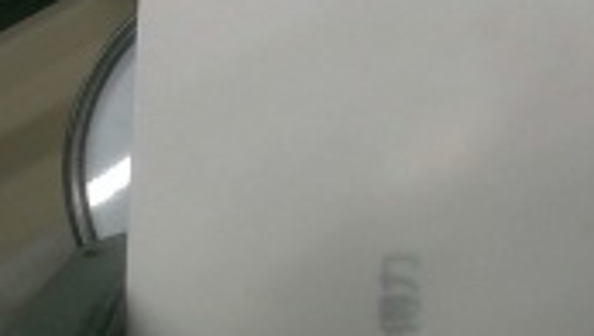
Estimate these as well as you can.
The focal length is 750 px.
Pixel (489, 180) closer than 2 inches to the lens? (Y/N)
N

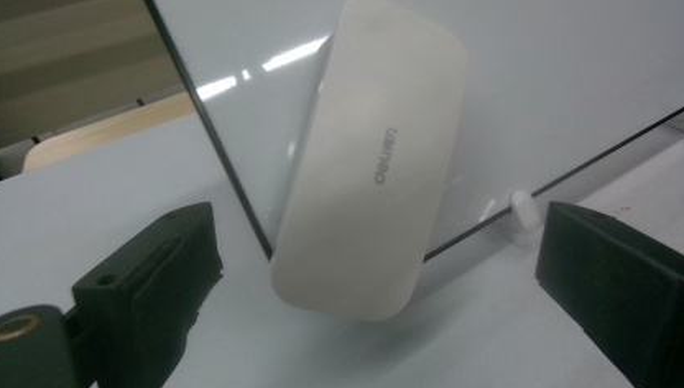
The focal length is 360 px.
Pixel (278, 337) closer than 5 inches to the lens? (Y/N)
N

